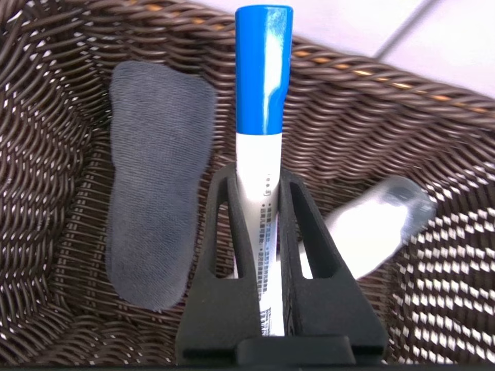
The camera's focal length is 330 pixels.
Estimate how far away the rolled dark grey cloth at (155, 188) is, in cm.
17.2
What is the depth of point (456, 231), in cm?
20.8
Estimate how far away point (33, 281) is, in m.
0.194
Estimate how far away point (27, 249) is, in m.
0.189
